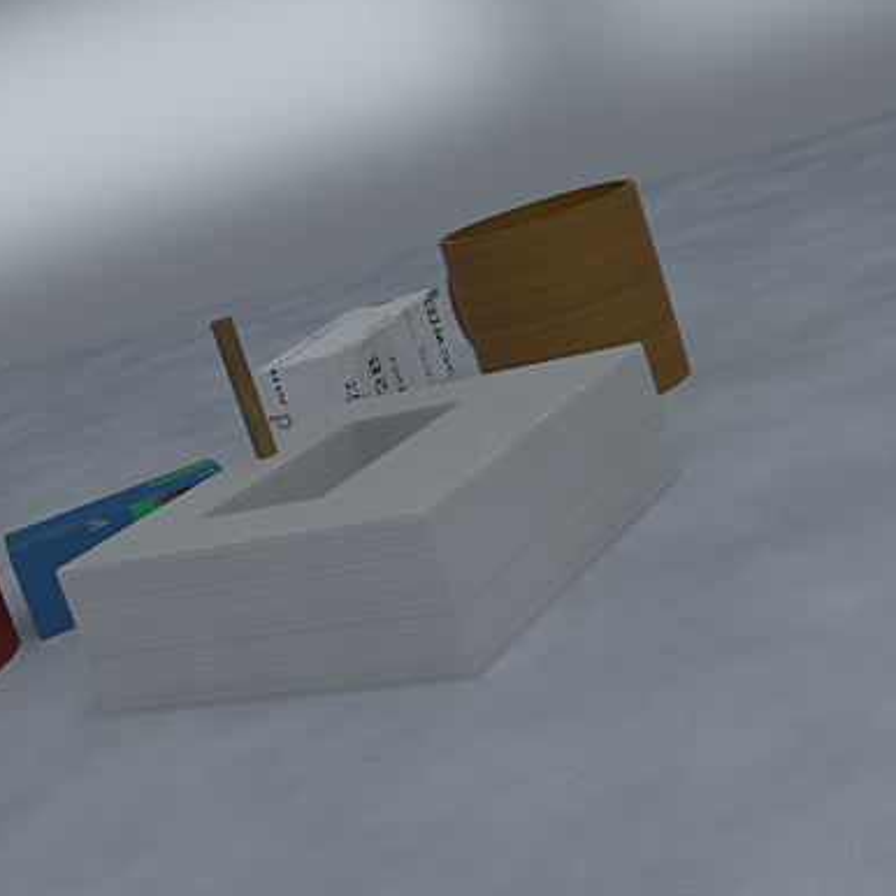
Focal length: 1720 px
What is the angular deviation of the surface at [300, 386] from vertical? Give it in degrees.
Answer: 0 deg
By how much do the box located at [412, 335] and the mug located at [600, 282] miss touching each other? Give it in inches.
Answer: 1.5 inches
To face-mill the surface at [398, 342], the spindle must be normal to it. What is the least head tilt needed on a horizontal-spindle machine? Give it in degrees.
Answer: 0 deg
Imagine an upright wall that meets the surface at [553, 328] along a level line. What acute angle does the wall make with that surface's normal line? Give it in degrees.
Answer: 90 deg
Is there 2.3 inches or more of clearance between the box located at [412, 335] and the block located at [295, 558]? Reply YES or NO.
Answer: YES
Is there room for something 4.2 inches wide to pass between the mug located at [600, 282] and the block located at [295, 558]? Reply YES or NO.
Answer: NO
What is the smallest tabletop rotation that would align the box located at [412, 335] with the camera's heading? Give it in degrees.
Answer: 22 deg
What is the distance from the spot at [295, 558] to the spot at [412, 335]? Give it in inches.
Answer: 12.9 inches
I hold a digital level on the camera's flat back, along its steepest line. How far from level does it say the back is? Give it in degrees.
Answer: 78 deg
